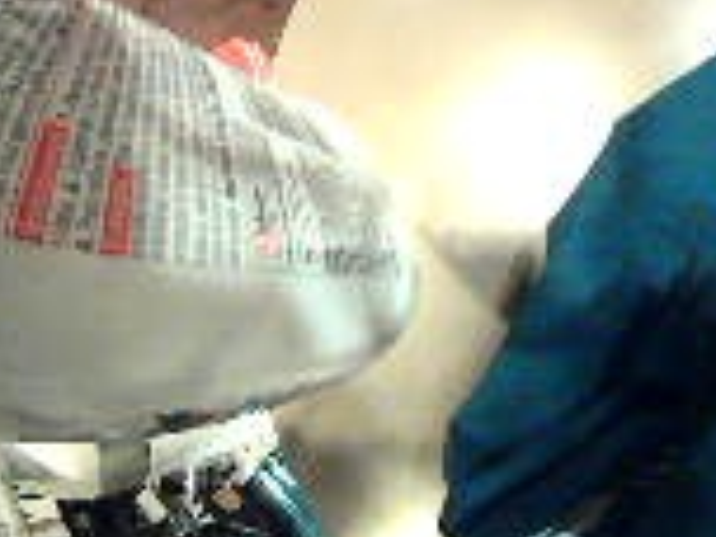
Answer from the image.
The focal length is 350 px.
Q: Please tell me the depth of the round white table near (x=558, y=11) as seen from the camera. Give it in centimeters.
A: 15
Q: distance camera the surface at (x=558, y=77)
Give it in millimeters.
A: 152
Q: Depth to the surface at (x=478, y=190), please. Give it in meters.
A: 0.18
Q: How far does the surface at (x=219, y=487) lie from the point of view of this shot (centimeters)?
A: 38
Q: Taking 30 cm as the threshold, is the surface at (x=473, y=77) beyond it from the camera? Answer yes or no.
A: No.
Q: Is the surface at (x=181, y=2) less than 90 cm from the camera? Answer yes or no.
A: No.
